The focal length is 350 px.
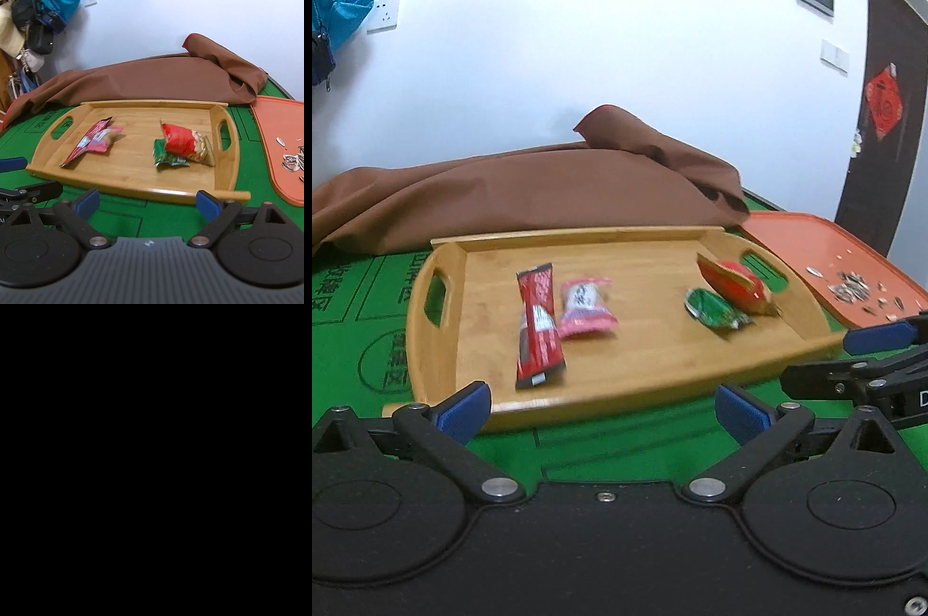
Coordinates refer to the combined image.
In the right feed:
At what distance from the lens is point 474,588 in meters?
0.04

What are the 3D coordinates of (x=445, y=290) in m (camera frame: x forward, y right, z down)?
(0.316, -0.170, -0.017)

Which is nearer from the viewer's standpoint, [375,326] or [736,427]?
[736,427]

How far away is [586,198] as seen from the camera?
1.518ft

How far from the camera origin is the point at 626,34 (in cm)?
74.0

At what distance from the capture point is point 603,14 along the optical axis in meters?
0.69

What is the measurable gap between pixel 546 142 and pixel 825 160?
42.00 inches

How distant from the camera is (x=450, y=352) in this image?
236 millimetres

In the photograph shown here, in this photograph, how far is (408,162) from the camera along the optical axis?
757 millimetres

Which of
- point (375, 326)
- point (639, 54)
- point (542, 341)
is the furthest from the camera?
point (639, 54)

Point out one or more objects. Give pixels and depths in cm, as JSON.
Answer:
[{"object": "bamboo tray", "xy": [579, 234], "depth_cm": 40.9}, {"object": "crumpled brown cloth", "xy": [513, 200], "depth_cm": 41.7}, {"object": "green packet", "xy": [714, 308], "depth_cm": 29.4}, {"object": "red bag", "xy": [738, 284], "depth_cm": 29.2}, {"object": "long red stick packet", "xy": [538, 321], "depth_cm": 26.0}, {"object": "pink wrapped candy", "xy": [583, 308], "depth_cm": 27.2}]

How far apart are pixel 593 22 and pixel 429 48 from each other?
0.43 meters

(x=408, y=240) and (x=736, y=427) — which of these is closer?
(x=736, y=427)

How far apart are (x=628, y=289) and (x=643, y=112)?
2.495ft

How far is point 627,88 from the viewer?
2.736 feet

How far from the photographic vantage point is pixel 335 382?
0.680 ft

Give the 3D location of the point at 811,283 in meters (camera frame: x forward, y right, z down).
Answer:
(0.416, 0.252, -0.031)

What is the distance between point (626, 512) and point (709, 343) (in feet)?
0.80
